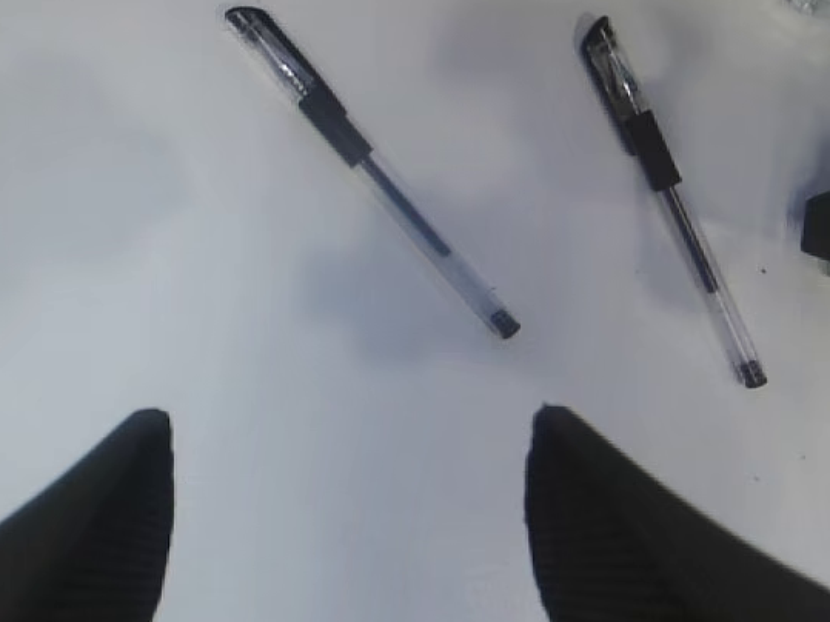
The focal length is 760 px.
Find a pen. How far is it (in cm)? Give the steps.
Pixel: (314, 99)
Endpoints: (238, 6), (512, 334)
Size in the image = √((512 - 238)² + (334 - 6)²) = 427 px
Real size ≈ 15.0 cm
Distance from the camera = focal length × real size / size in the image = 760 × 15.0 / 427 = 26.7 cm
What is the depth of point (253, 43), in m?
0.263
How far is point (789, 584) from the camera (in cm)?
7.2
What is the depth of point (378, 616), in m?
0.263
